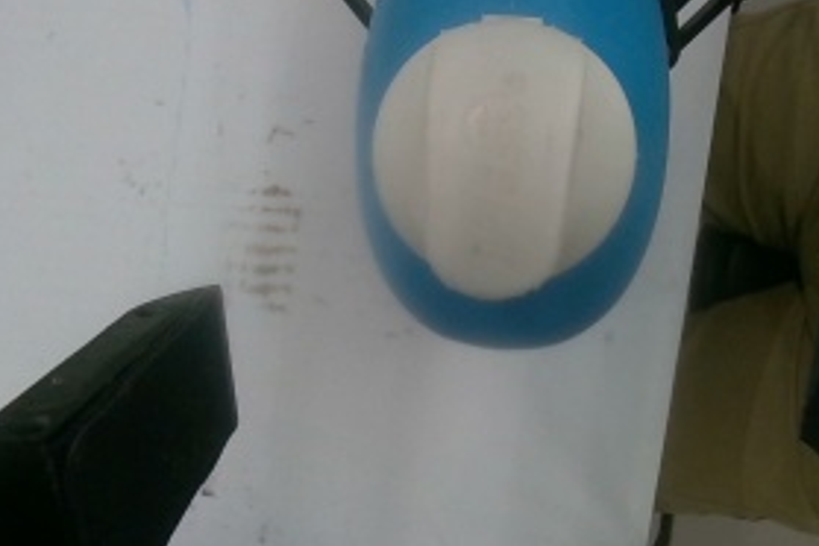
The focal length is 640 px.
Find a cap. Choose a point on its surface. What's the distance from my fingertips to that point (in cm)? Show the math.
Where the fingertips would meet: pixel (507, 313), depth ≈ 11.4 cm
Cap: pixel (506, 159), depth ≈ 7.4 cm
Forward = object depth - fingertip depth = 7.4 - 11.4 = -4.0 cm
Right of the fingertips ≈ -0.3 cm
Down from the fingertips ≈ -2.0 cm
Straight-line distance = √(forward² + right² + down²) = √((-4.0)² + (-0.3)² + (-2.0)²) = 4.5 cm
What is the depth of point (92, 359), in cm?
7.2
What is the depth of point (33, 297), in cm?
37.4
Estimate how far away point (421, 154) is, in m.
0.08
